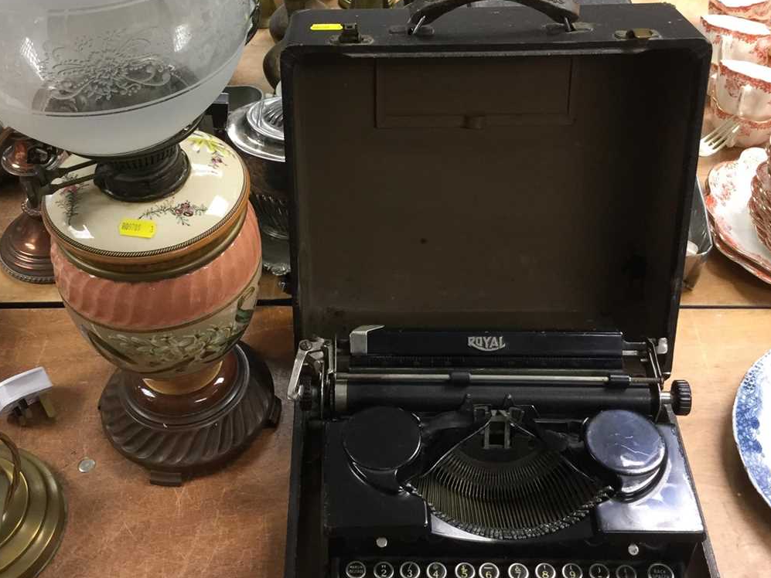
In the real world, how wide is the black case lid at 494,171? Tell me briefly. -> 323 mm
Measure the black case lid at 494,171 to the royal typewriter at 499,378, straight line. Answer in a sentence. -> The distance is about 169 mm.
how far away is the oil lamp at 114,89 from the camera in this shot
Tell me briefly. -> Looks like 947 mm.
